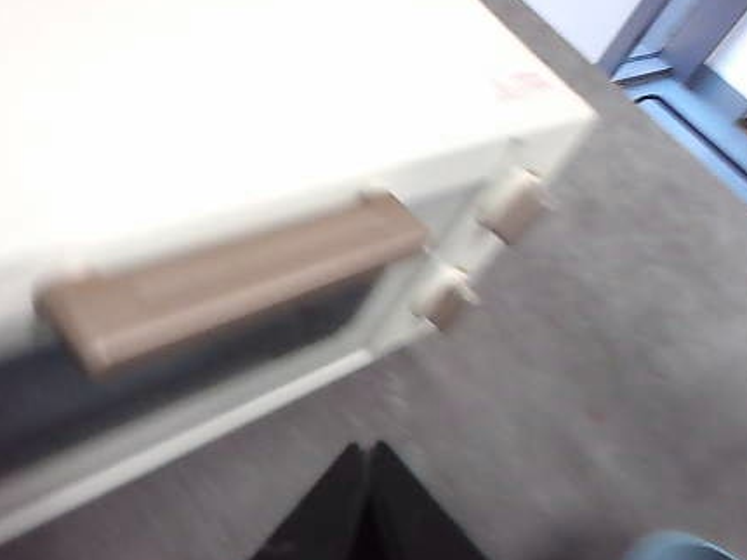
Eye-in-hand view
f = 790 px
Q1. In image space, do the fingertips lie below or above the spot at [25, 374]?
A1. below

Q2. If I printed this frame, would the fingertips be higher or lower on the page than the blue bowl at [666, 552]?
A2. higher

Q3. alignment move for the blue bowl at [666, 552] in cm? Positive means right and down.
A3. 16.1, 22.4

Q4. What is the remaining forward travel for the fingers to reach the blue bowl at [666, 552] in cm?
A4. 24.9

